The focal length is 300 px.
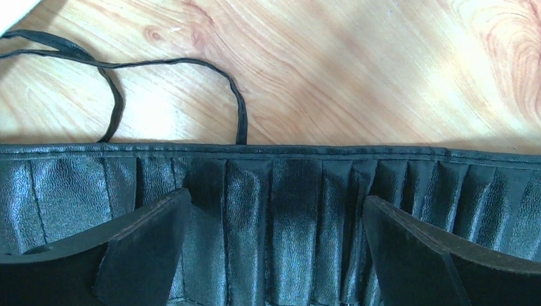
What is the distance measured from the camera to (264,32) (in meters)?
0.134

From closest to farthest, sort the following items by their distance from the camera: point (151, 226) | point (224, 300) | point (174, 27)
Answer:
point (151, 226), point (174, 27), point (224, 300)

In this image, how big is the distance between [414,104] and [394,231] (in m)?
0.066

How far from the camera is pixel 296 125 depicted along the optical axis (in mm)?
145

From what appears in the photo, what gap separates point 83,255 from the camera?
6.9 cm

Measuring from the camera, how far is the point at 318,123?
0.144 meters

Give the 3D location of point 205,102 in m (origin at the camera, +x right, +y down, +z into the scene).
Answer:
(-0.030, -0.023, 0.141)

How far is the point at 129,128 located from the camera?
0.474 feet

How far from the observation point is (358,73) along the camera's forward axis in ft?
0.454

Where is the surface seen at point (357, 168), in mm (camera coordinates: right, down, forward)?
(42, 8, 146)

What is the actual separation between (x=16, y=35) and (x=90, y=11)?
0.105 feet

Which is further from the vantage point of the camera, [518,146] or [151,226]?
[518,146]

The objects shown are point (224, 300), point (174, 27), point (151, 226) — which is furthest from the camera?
point (224, 300)

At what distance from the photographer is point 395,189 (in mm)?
146

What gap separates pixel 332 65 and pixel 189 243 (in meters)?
0.113

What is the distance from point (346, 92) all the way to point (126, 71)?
3.96 inches

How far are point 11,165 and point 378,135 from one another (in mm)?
177

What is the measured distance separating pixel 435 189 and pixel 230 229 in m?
0.104

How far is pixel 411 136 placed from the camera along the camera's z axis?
14.6 centimetres

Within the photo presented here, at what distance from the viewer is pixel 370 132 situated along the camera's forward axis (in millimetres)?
146

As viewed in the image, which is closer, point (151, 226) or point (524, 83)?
point (151, 226)

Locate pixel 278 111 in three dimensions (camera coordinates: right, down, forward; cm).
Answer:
(0.4, -1.9, 14.3)

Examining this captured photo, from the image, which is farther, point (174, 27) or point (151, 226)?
point (174, 27)
